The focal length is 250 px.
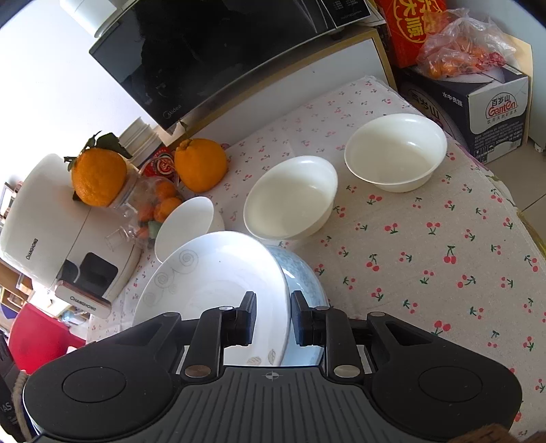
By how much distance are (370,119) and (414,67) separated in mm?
364

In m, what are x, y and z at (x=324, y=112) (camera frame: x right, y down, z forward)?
(0.085, -0.211, 0.391)

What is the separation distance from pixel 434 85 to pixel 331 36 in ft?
0.860

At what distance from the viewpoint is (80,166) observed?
0.947ft

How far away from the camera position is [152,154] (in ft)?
1.411

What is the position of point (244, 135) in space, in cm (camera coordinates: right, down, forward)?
(-6.0, -20.7, 49.1)

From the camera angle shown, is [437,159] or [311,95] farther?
[311,95]

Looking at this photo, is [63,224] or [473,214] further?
[63,224]

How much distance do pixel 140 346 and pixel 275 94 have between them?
480 millimetres

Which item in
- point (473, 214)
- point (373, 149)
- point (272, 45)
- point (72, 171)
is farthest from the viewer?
point (272, 45)

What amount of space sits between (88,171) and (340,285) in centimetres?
36.6

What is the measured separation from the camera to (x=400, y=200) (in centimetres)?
23.7

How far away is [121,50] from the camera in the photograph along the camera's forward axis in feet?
0.905

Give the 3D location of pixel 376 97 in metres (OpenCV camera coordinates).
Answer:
(0.165, -0.222, 0.339)

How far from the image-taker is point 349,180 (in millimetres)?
288

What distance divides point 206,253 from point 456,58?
60.0 cm

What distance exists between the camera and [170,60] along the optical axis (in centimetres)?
31.8

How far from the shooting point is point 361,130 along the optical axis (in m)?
0.264

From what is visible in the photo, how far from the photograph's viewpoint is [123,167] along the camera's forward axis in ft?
1.116

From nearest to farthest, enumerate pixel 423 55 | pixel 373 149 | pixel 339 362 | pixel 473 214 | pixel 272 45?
pixel 339 362
pixel 473 214
pixel 373 149
pixel 272 45
pixel 423 55

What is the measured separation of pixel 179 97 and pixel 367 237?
1.231ft

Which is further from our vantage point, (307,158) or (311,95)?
(311,95)

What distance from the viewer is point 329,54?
0.379m
